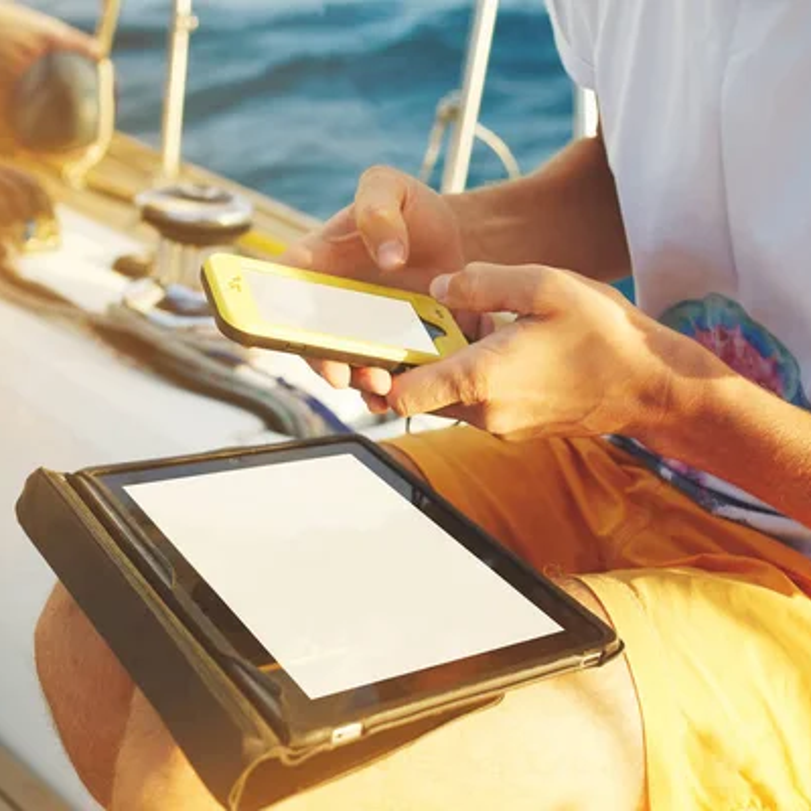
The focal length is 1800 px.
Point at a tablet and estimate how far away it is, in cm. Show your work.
Location: (339, 584)
Edges: (84, 483), (595, 661)
Size in the image = √((595 − 84)² + (661 − 483)²) = 541 px
True size ≈ 24.2 cm
Distance = focal length × true size / size in the image = 1800 × 24.2 / 541 = 80.5 cm
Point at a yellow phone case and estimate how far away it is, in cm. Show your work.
Location: (311, 341)
Edges: (207, 292), (465, 345)
Size in the image = √((465 − 207)² + (345 − 292)²) = 263 px
True size ≈ 12.7 cm
Distance = focal length × true size / size in the image = 1800 × 12.7 / 263 = 86.9 cm
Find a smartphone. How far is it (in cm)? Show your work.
Location: (327, 315)
Edges: (205, 288), (467, 343)
Size in the image = √((467 − 205)² + (343 − 288)²) = 268 px
True size ≈ 13.3 cm
Distance = focal length × true size / size in the image = 1800 × 13.3 / 268 = 89.3 cm
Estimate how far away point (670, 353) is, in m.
0.88
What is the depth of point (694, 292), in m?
1.04
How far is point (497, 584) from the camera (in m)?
0.83
